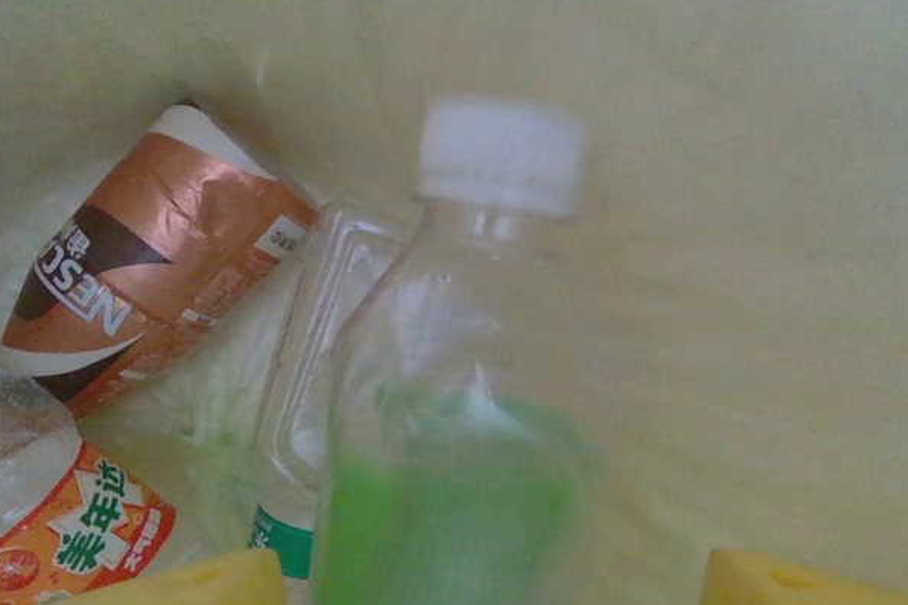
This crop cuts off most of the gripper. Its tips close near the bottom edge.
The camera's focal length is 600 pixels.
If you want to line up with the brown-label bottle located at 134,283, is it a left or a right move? left
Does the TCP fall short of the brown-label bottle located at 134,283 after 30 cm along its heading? no
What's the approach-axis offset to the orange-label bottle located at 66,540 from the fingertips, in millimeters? 64 mm
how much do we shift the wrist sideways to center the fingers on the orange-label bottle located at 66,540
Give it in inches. 4.9 in to the left
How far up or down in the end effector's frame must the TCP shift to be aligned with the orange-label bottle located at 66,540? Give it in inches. 2.1 in down
